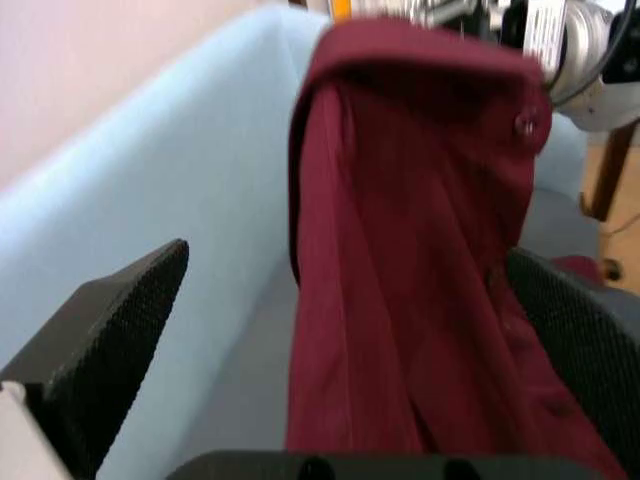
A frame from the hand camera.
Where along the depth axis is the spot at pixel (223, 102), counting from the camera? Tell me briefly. That's 64.5 cm.
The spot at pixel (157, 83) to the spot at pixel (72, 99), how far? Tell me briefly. Approximately 14.5 cm.
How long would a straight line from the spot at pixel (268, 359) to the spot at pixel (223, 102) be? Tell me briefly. Close to 38.3 cm.
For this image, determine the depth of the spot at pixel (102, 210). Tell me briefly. Roughly 47.6 cm.
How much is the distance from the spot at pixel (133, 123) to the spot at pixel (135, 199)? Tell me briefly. I get 9.0 cm.
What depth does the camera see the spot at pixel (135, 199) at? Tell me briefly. The camera is 51.5 cm from the spot at pixel (135, 199).
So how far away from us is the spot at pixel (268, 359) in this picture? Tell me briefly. It's 58.0 cm away.
